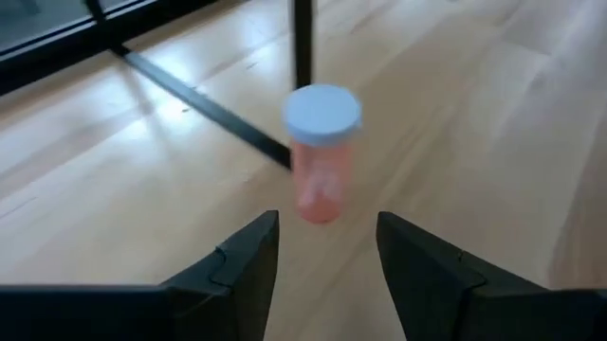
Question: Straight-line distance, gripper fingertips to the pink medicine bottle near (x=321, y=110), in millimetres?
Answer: ~41 millimetres

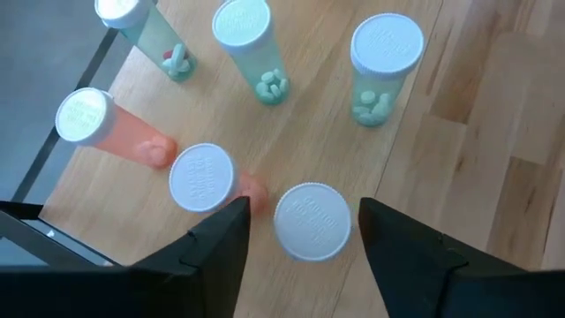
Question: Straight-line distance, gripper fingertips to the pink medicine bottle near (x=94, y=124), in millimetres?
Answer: ~101 millimetres

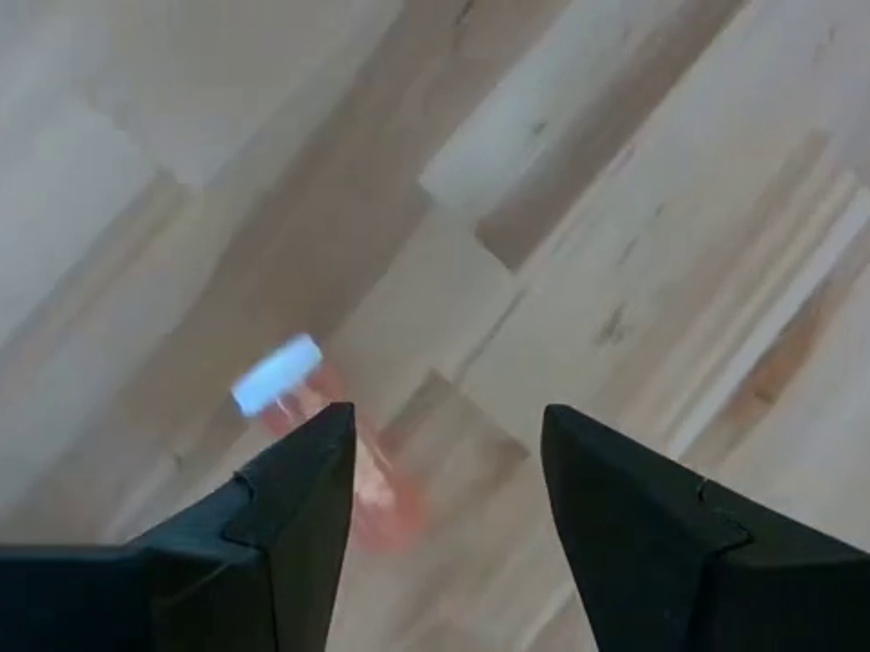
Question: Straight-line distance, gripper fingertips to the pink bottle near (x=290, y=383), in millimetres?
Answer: ~81 millimetres

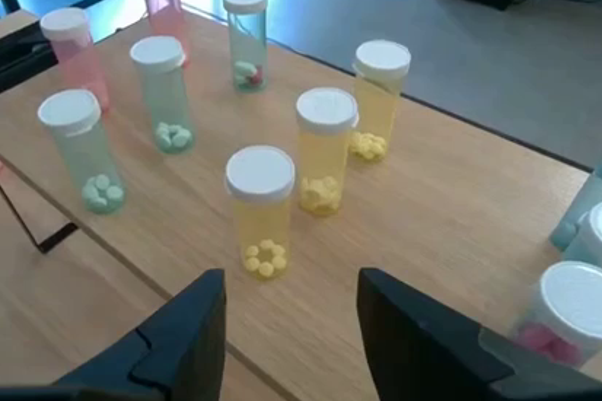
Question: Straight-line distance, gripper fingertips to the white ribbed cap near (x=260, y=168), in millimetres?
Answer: ~79 millimetres

